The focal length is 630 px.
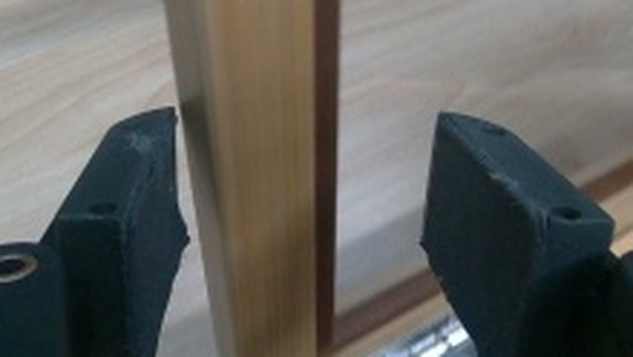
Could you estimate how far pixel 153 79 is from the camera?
0.286 metres

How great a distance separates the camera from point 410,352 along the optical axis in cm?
16.3

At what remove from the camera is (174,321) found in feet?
0.750

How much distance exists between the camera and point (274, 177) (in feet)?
0.350

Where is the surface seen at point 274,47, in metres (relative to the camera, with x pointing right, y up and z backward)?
(-0.007, 0.020, -0.094)

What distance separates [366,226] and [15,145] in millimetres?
152

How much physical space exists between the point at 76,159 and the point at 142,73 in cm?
5.6

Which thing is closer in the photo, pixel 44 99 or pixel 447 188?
pixel 447 188

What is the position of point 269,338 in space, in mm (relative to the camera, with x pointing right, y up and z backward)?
(-10, -32, -127)

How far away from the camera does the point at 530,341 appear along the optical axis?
0.271ft

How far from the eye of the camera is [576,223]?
0.077m

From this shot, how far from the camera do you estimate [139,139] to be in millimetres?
92

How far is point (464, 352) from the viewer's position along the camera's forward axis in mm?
168

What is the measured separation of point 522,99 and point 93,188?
0.937 feet

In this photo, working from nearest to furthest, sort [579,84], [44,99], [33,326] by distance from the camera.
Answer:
[33,326], [44,99], [579,84]

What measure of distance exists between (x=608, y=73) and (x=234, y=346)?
0.300 meters

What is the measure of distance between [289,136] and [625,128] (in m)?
0.279

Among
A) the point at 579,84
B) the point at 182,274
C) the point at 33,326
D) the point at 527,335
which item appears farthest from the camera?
the point at 579,84

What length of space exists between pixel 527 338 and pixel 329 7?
0.054 meters

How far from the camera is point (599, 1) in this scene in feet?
1.270

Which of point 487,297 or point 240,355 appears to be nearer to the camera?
point 487,297

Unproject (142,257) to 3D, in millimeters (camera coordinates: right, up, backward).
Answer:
(-23, -10, -80)

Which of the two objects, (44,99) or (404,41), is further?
(404,41)
